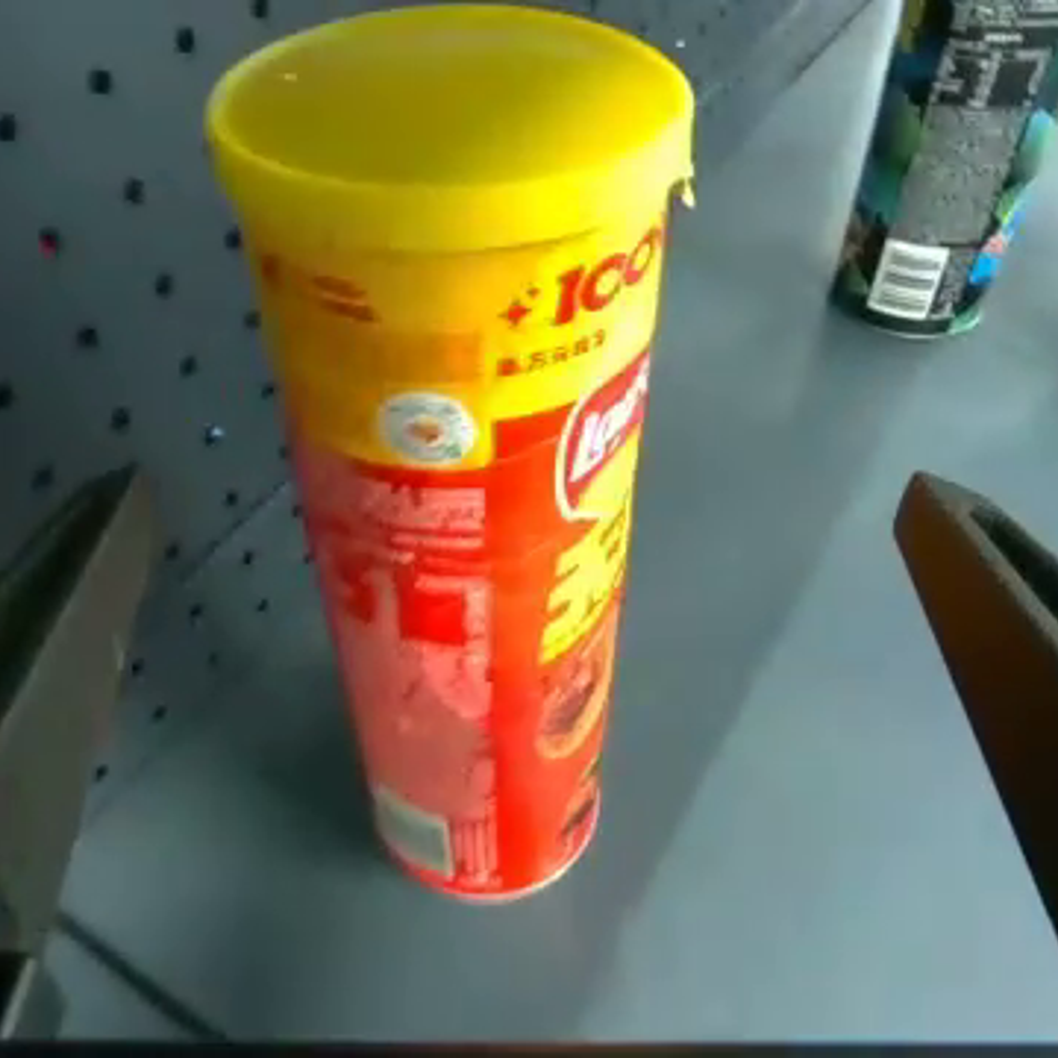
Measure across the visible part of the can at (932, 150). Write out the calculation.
Real size ≈ 6.3 cm
Endpoints: (873, 135), (1033, 176)
Size in the image = sqrt((1033 - 873)^2 + (176 - 135)^2) = 165 px
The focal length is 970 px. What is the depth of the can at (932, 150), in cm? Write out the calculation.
Depth = focal length * real size / size in the image = 970 * 6.3 / 165 = 37.0 cm
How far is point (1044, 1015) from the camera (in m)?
0.24
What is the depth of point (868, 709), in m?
0.30
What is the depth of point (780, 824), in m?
0.28
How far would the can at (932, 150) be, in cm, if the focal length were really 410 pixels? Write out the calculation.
Depth = focal length * real size / size in the image = 410 * 6.3 / 165 = 15.7 cm
